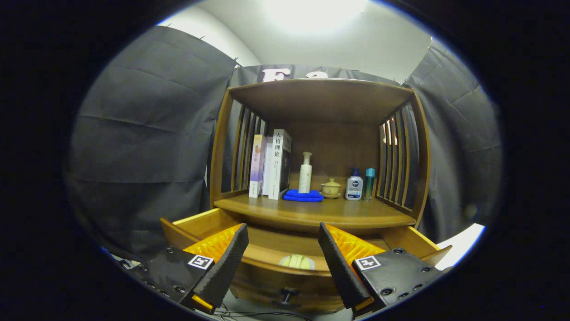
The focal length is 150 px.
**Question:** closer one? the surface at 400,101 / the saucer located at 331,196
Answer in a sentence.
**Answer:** In the comparison between the surface at 400,101 and the saucer located at 331,196, the closer to the camera is the surface at 400,101.

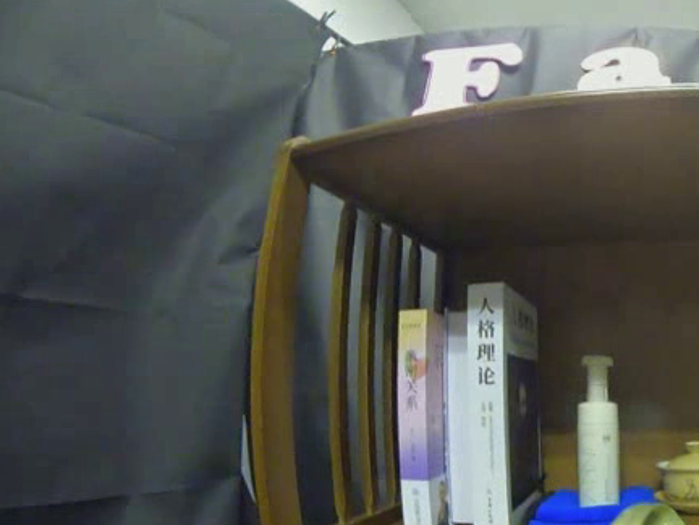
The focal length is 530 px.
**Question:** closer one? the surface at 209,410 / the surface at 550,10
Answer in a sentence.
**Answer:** In the comparison between the surface at 209,410 and the surface at 550,10, the closer to the camera is the surface at 209,410.

